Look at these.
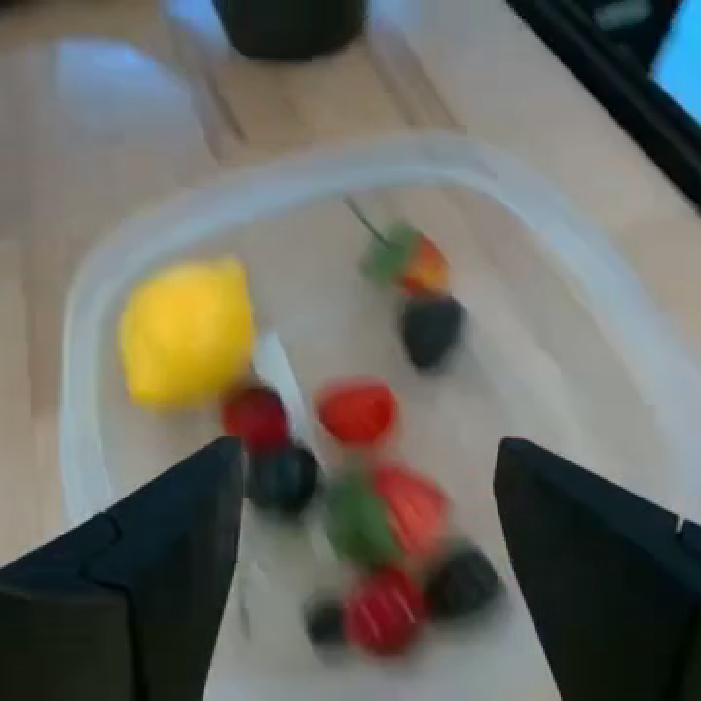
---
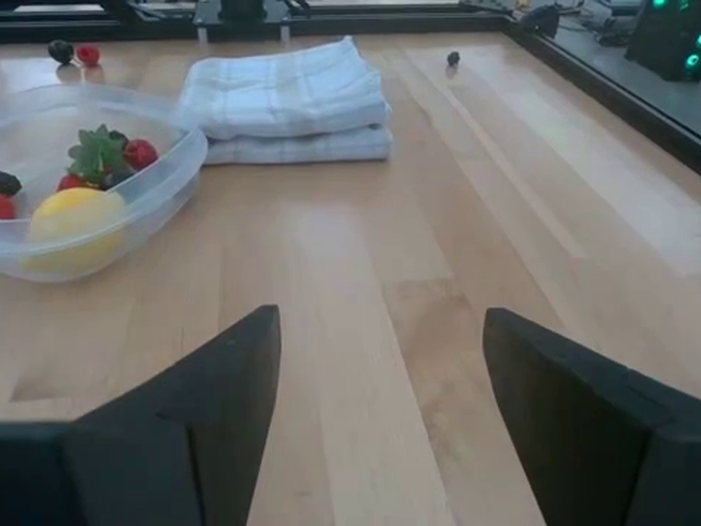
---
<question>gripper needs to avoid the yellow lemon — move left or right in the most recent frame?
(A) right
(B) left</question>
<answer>(A) right</answer>
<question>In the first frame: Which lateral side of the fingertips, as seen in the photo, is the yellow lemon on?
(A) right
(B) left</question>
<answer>(B) left</answer>
